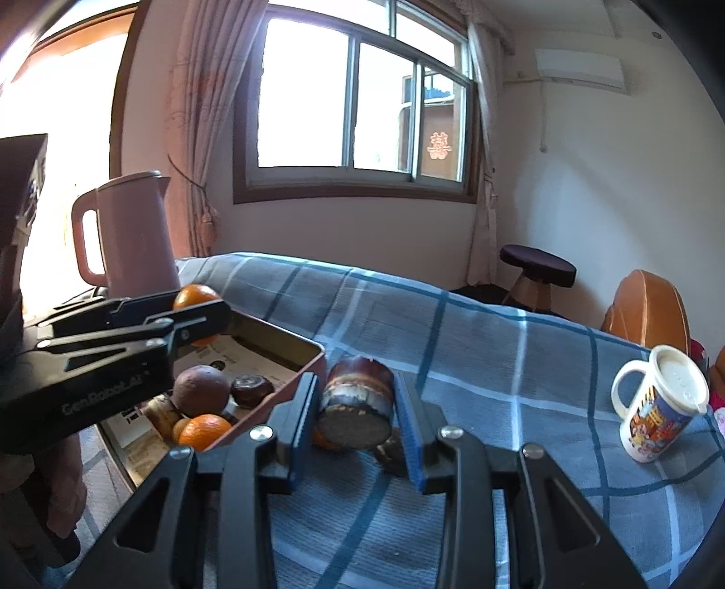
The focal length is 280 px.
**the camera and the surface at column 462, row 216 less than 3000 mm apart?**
Yes

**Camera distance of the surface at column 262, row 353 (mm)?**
300

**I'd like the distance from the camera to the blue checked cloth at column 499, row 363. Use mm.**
269

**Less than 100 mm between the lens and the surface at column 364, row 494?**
No

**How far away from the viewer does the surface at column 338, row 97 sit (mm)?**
1167

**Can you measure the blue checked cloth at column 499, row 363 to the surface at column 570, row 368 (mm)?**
92

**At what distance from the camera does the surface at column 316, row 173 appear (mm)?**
1271

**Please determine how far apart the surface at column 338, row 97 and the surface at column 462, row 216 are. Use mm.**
1334

